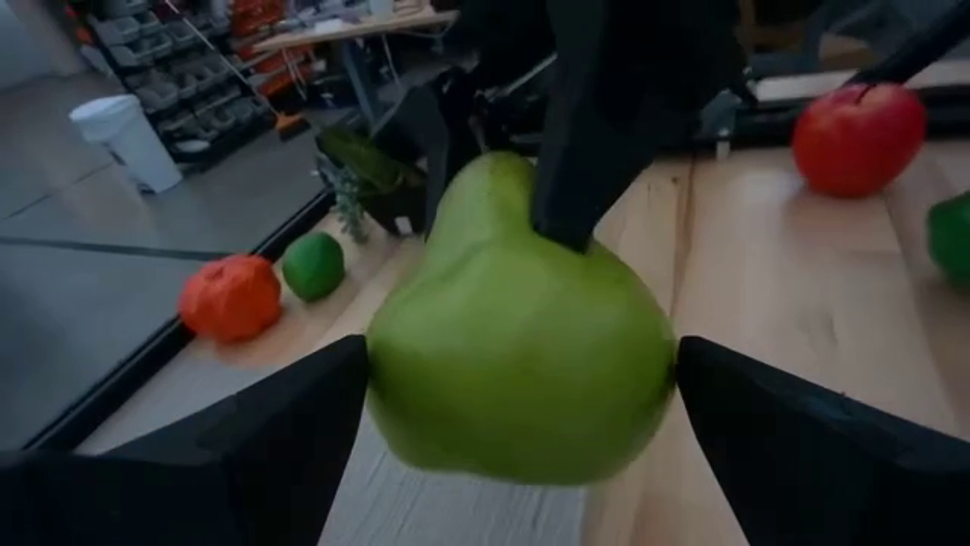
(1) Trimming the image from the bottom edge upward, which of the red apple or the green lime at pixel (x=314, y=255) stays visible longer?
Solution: The red apple
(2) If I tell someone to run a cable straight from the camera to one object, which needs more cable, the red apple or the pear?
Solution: The red apple
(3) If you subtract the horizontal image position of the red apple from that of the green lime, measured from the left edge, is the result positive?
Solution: No
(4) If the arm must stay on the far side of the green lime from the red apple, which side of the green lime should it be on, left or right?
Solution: Left
